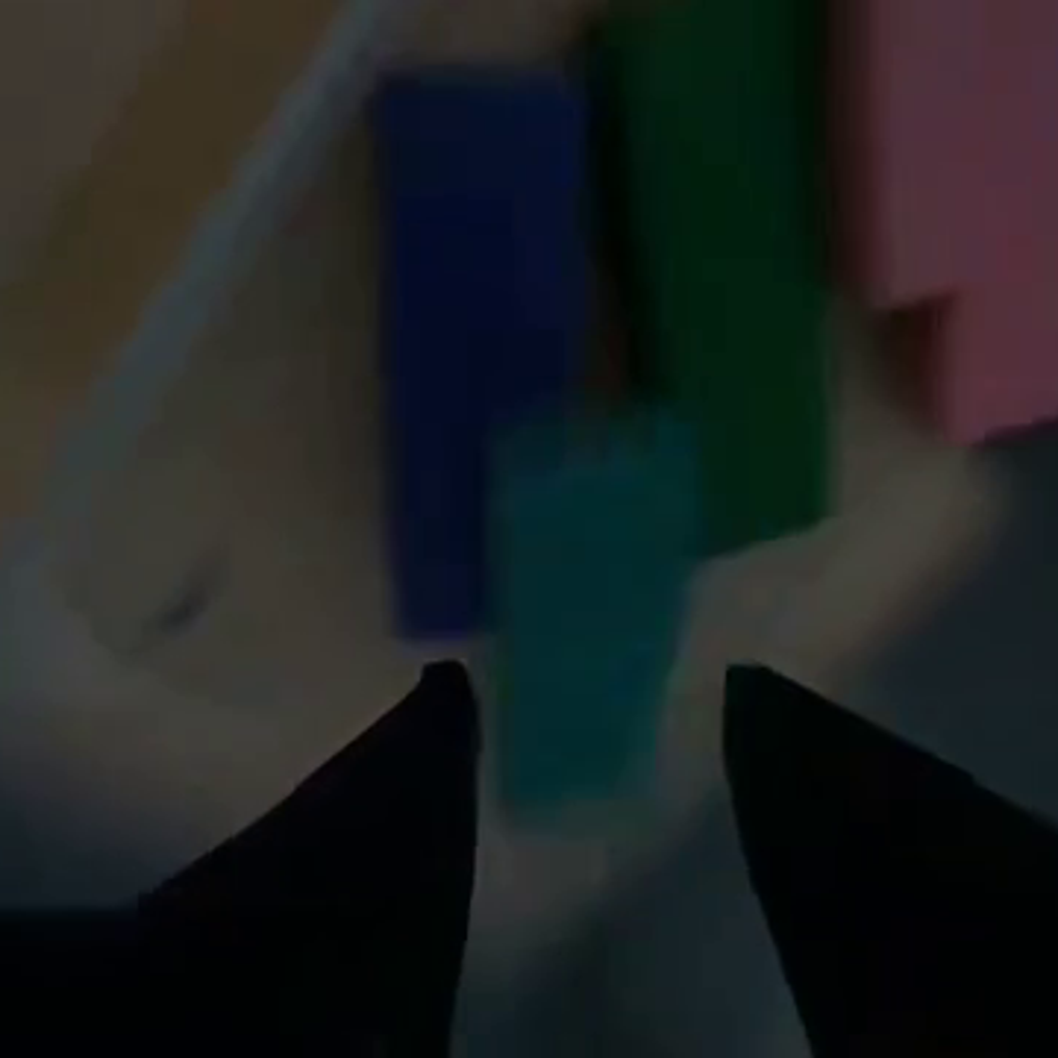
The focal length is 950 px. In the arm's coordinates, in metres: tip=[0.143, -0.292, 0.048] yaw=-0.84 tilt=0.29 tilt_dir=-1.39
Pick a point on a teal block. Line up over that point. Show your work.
Teal block: pixel (592, 603)
Spot straight below the gripper: (558, 607)
Gap right in the image ≈ 0.005 m
Gap up in the image ≈ 0.000 m
Image right, in the arm's axes = (cos(yaw), sin(yaw)) = (cos(-0.84), sin(-0.84)) = (0.667, -0.745)
Image up, in the arm's axes = (-sin(yaw), cos(yaw)) = (0.745, 0.667)
Move = gap right · image right + gap up · image up = 0.005 · (0.667, -0.745) + 0.000 · (0.745, 0.667) = (0.003, -0.004) m
Target = tip + move = (0.143, -0.292) + (0.003, -0.004) = (0.146, -0.296) m
Distance to move = √(0.003² + (-0.004)²) = 0.005 m
Lined up already (within 0.02 m)? 0.005 < 0.02, so yes
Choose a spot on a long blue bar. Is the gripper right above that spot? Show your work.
Long blue bar: pixel (471, 354)
Spot straight below the gripper: (558, 607)
Gap right in the image ≈ -0.009 m
Gap up in the image ≈ 0.031 m
Image right, in the arm's axes = (cos(yaw), sin(yaw)) = (cos(-0.84), sin(-0.84)) = (0.667, -0.745)
Image up, in the arm's axes = (-sin(yaw), cos(yaw)) = (0.745, 0.667)
Move = gap right · image right + gap up · image up = -0.009 · (0.667, -0.745) + 0.031 · (0.745, 0.667) = (0.017, 0.027) m
Target = tip + move = (0.143, -0.292) + (0.017, 0.027) = (0.160, -0.265) m
Distance to move = √(0.017² + 0.027²) = 0.032 m
Lined up (within 0.02 m)? 0.032 ≥ 0.02, so no
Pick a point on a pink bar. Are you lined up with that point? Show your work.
Pink bar: pixel (985, 207)
Spot straight below the gripper: (558, 607)
Gap right in the image ≈ 0.055 m
Gap up in the image ≈ 0.049 m
Image right, in the arm's axes = (cos(yaw), sin(yaw)) = (cos(-0.84), sin(-0.84)) = (0.667, -0.745)
Image up, in the arm's axes = (-sin(yaw), cos(yaw)) = (0.745, 0.667)
Move = gap right · image right + gap up · image up = 0.055 · (0.667, -0.745) + 0.049 · (0.745, 0.667) = (0.073, -0.008) m
Target = tip + move = (0.143, -0.292) + (0.073, -0.008) = (0.216, -0.300) m
Distance to move = √(0.073² + (-0.008)²) = 0.073 m
Lined up (within 0.02 m)? 0.073 ≥ 0.02, so no
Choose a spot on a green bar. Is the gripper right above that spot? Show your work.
Green bar: pixel (721, 265)
Spot straight below the gripper: (558, 607)
Gap right in the image ≈ 0.024 m
Gap up in the image ≈ 0.042 m
Image right, in the arm's axes = (cos(yaw), sin(yaw)) = (cos(-0.84), sin(-0.84)) = (0.667, -0.745)
Image up, in the arm's axes = (-sin(yaw), cos(yaw)) = (0.745, 0.667)
Move = gap right · image right + gap up · image up = 0.024 · (0.667, -0.745) + 0.042 · (0.745, 0.667) = (0.047, 0.010) m
Target = tip + move = (0.143, -0.292) + (0.047, 0.010) = (0.190, -0.282) m
Distance to move = √(0.047² + 0.010²) = 0.048 m
Lined up (within 0.02 m)? 0.048 ≥ 0.02, so no
